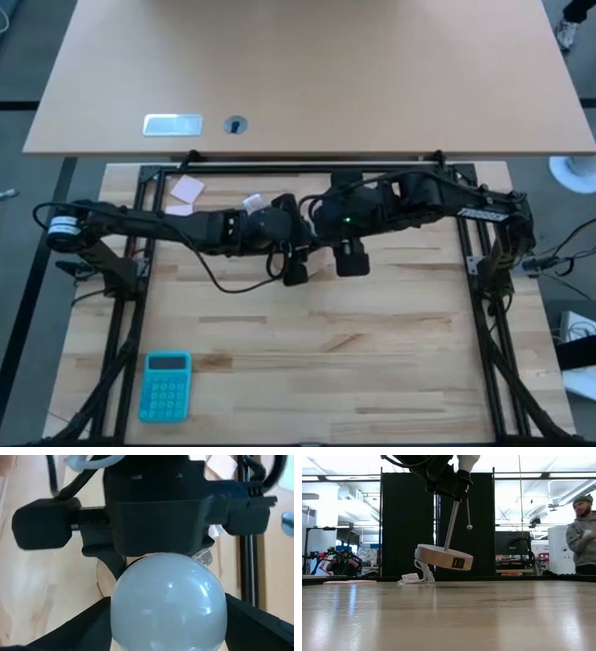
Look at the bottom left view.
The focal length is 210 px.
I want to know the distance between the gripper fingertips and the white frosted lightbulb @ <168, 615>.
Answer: Close to 0.02 m.
